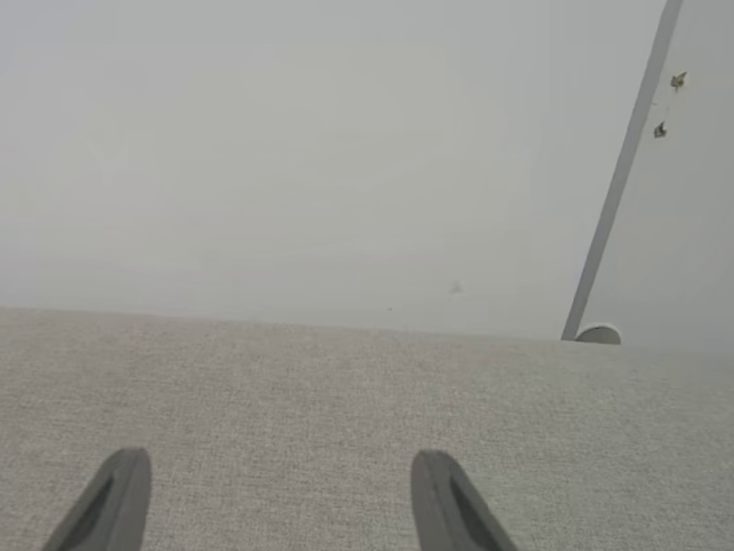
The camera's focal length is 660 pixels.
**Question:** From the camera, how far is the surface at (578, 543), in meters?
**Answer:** Maybe 0.248 meters.

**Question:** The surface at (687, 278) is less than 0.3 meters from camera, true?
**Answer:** Nope.

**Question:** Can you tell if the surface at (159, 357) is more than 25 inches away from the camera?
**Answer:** Nope.

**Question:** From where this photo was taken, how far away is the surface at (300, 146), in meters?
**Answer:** Roughly 0.517 meters.

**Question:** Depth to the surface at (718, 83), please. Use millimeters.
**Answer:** It's 578 millimeters away.

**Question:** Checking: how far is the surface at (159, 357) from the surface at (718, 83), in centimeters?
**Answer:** About 49.4 centimeters, straight-line.

